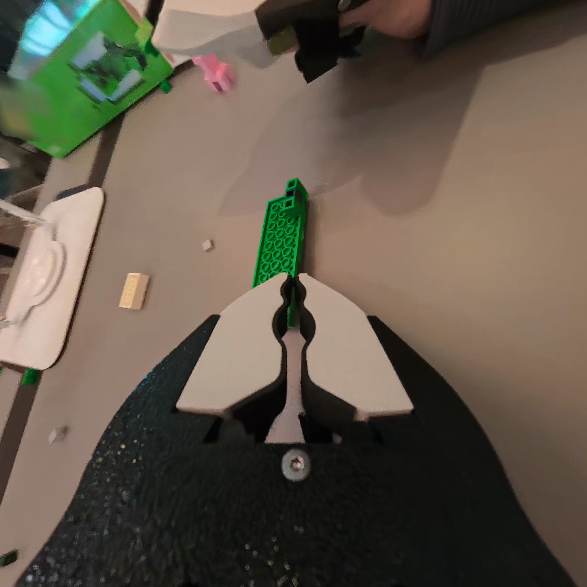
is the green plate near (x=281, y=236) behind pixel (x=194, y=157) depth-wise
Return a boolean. False
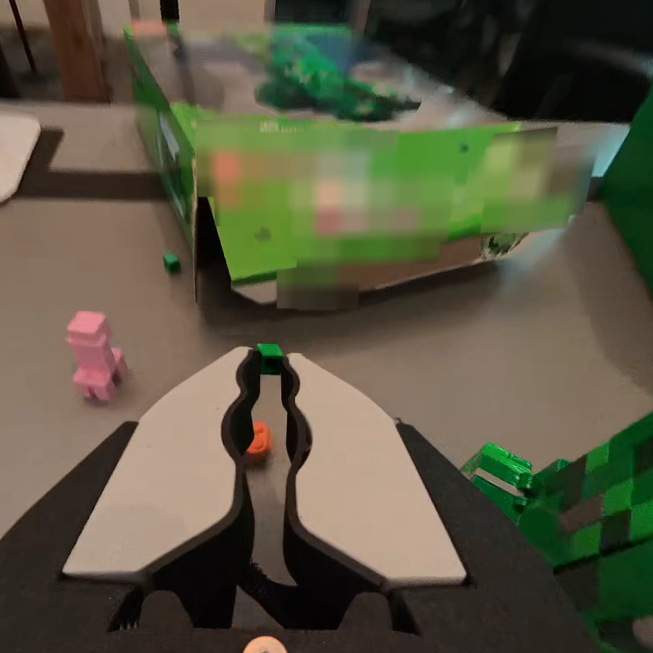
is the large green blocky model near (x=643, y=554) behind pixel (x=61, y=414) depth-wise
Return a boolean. False
